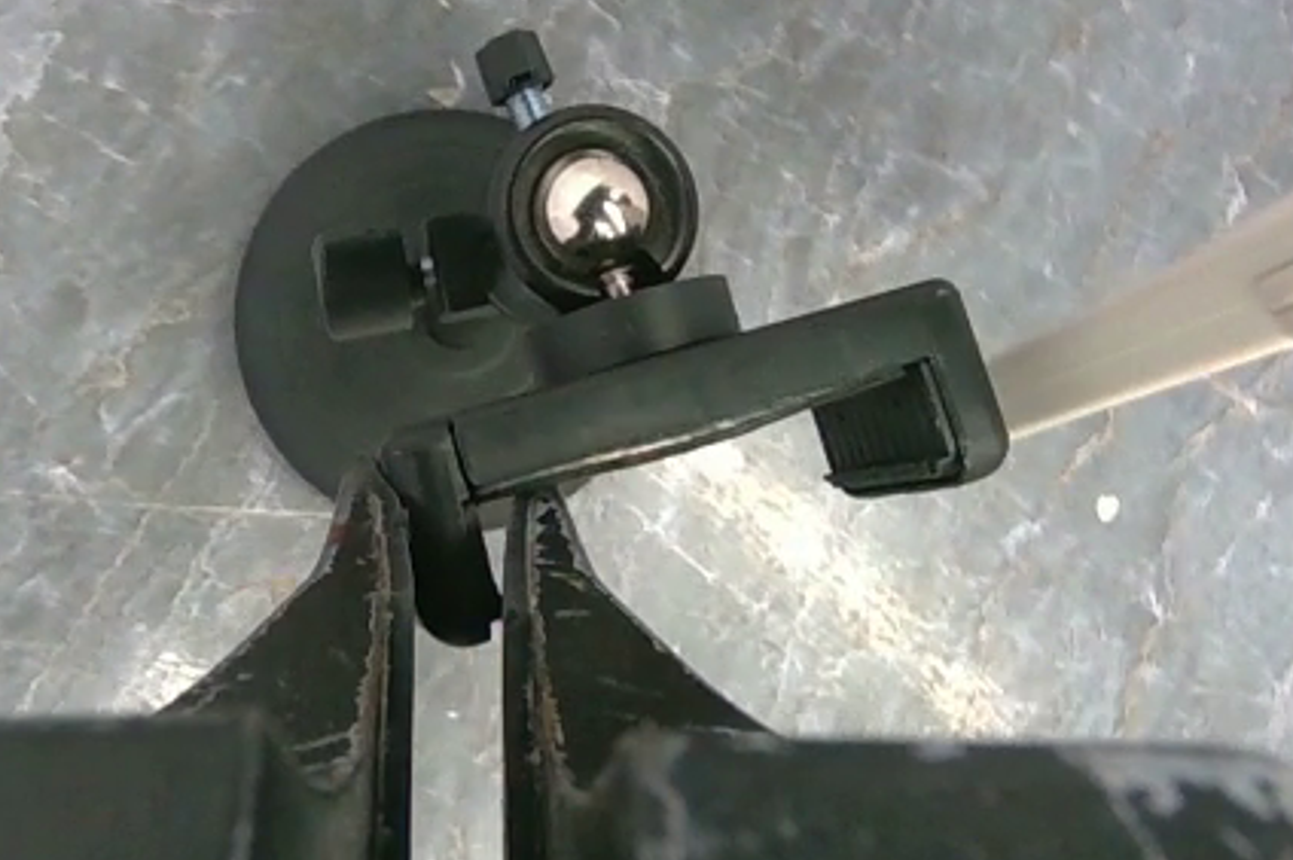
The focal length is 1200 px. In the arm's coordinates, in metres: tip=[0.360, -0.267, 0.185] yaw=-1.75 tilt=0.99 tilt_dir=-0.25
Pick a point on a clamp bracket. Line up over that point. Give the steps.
Clamp bracket: pixel (727, 397)
Where the gripper would land: (406, 490)
Error right in the image ≈ 0.027 m
Error up in the image ≈ 0.012 m
Image right, in the arm's axes = (cos(yaw), sin(yaw)) = (cos(-1.75), sin(-1.75)) = (-0.178, -0.984)
Image up, in the arm's axes = (-sin(yaw), cos(yaw)) = (0.984, -0.178)
Move = error right × image right + error up × image up = 0.027 × (-0.178, -0.984) + 0.012 × (0.984, -0.178) = (0.007, -0.029) m
New position = tip + move = (0.360, -0.267) + (0.007, -0.029) = (0.367, -0.296) m
Length of the move = √(0.007² + (-0.029)²) = 0.030 m
Lined up before moving (within 0.02 m)? 0.030 ≥ 0.02, so no
